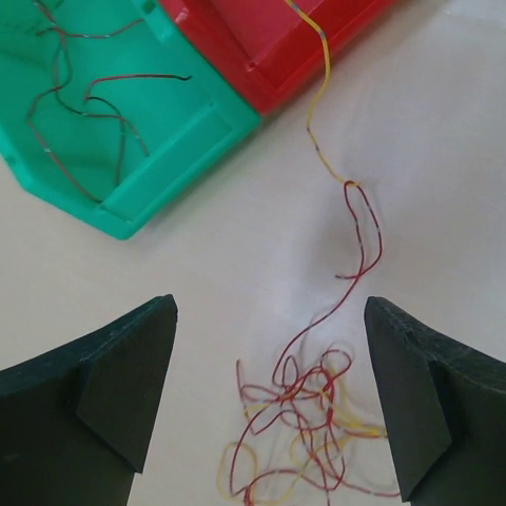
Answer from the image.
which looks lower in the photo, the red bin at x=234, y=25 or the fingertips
The fingertips are lower in the photo.

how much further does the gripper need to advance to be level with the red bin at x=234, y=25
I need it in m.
0.190 m ahead.

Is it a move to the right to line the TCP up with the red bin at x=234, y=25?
no

